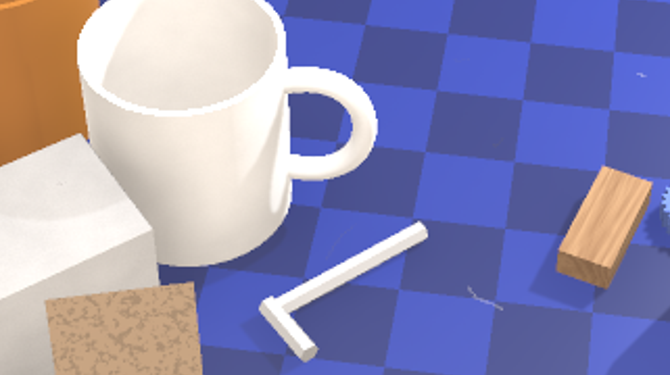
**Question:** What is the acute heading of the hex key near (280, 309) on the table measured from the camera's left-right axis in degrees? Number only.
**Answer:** 34

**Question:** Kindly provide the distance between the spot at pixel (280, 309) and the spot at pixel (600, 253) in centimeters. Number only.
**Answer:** 13

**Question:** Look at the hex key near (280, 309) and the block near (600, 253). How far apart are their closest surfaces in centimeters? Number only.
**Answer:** 5

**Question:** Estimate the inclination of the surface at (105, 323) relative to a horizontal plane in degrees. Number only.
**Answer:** 74

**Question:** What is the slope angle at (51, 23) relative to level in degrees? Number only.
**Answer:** 90

